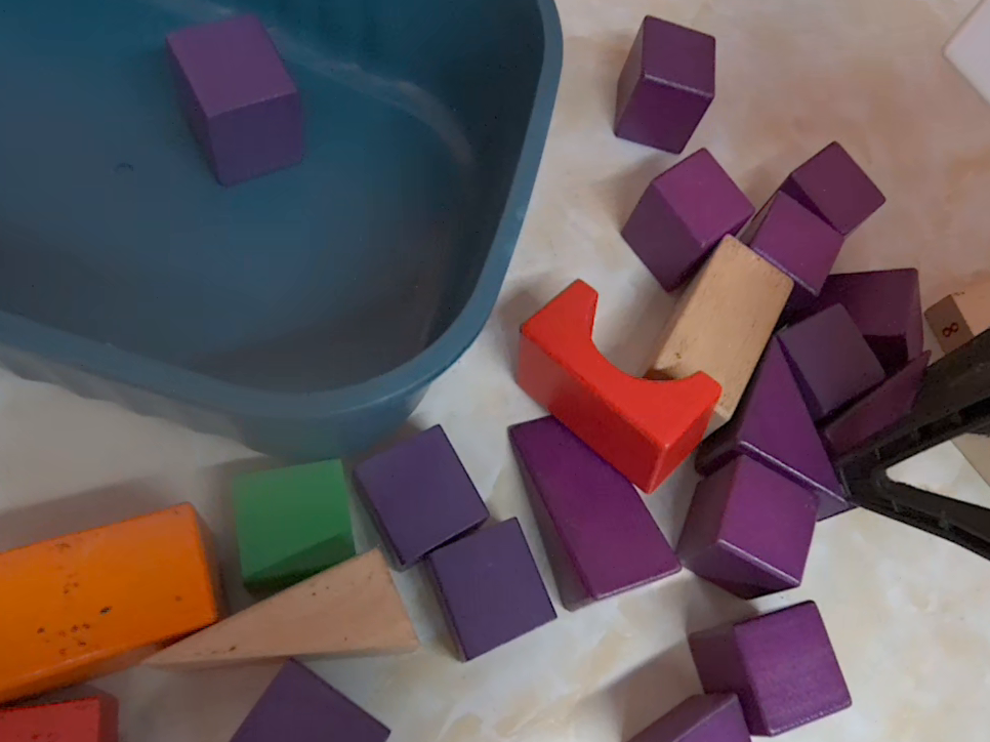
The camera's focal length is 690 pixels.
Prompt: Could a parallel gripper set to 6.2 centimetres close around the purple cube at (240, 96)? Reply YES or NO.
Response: YES

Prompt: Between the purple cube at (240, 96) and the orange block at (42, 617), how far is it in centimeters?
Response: about 14.4 centimetres

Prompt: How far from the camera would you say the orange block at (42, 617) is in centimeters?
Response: about 15.5 centimetres

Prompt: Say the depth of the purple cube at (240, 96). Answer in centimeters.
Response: about 20.4 centimetres

